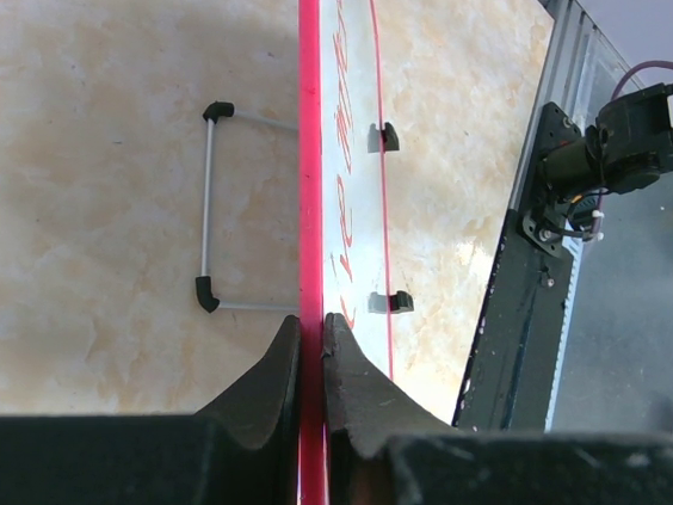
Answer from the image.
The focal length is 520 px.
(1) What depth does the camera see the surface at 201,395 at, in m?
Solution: 0.343
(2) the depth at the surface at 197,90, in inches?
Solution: 15.2
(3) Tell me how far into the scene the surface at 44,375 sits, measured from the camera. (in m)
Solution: 0.292
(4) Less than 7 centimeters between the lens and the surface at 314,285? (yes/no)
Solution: No.
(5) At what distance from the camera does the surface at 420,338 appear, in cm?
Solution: 46.8
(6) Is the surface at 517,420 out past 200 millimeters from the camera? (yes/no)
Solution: Yes.
